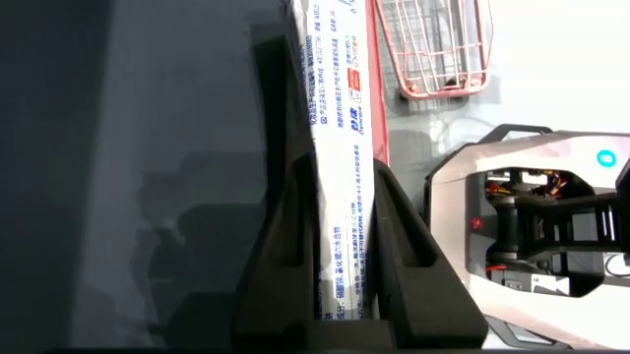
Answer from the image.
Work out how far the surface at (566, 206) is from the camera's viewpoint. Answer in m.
0.879 m or so.
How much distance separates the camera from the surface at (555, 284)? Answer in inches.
Maybe 35.7 in.
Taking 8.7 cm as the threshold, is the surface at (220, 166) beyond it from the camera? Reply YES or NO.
YES
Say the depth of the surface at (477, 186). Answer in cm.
Looks like 104.8 cm.
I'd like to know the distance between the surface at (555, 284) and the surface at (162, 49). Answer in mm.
~1105 mm
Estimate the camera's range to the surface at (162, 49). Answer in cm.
Approximately 18.5 cm.
